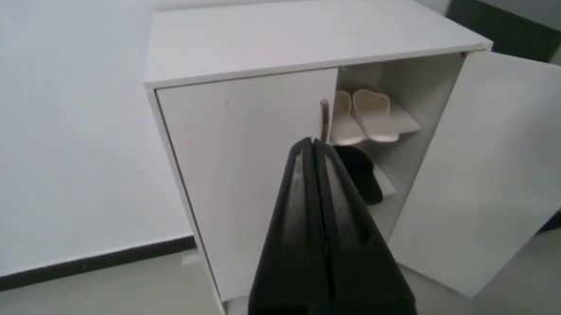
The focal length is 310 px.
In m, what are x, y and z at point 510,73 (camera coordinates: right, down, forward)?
(0.311, -0.114, 0.418)

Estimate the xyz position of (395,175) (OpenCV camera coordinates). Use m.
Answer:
(0.255, 0.039, 0.695)

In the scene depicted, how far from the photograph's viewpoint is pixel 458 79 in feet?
1.486

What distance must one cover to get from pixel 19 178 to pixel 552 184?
96.5 centimetres

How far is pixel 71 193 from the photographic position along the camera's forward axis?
70.4 cm

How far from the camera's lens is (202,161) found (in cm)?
41.1

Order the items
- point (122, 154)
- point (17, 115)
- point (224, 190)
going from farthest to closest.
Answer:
point (122, 154)
point (17, 115)
point (224, 190)

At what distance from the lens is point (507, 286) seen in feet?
2.940

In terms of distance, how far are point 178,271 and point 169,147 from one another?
624 mm

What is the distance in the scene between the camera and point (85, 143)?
632 millimetres

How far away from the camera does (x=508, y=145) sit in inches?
18.61

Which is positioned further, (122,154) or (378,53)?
(122,154)

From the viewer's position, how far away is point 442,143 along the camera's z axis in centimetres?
52.5

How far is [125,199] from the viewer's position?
0.753 m

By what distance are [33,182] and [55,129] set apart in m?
0.153

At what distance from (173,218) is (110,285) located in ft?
0.854

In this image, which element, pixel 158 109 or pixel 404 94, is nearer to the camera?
pixel 158 109

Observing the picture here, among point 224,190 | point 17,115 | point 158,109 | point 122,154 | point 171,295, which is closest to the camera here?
point 158,109

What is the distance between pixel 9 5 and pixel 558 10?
34.70 inches

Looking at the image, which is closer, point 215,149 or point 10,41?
point 215,149

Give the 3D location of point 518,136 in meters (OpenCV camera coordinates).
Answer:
(0.354, -0.032, 0.459)

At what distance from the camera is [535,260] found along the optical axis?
95.4cm

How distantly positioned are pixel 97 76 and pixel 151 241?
490mm
